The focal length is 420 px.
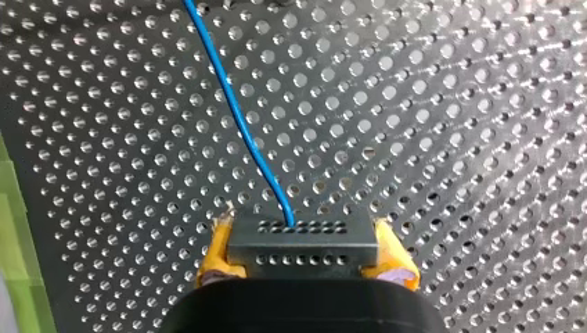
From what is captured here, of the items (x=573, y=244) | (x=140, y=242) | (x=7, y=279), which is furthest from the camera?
(x=7, y=279)

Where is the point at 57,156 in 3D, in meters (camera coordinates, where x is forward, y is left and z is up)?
(0.342, 0.194, 0.018)

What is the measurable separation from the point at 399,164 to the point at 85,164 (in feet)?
0.815

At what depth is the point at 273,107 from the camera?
304mm

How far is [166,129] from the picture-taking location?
32.1 cm

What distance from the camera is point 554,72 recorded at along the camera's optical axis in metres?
0.270

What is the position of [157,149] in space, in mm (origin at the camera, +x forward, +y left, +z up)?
(326, 108, 23)

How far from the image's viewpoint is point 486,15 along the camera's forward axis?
0.268 m

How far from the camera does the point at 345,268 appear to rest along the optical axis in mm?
111

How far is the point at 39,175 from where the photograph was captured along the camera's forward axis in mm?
349

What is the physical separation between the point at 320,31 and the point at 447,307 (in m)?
0.224

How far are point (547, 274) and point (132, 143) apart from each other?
326mm

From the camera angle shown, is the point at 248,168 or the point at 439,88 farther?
the point at 248,168

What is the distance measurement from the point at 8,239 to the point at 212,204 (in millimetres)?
195

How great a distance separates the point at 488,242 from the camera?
30.2 centimetres

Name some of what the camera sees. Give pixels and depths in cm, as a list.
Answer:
- perforated counter [449, 139]: 28.9 cm
- dark connector [305, 235]: 11.4 cm

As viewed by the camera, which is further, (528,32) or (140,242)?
(140,242)

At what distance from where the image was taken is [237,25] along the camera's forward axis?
0.966 feet
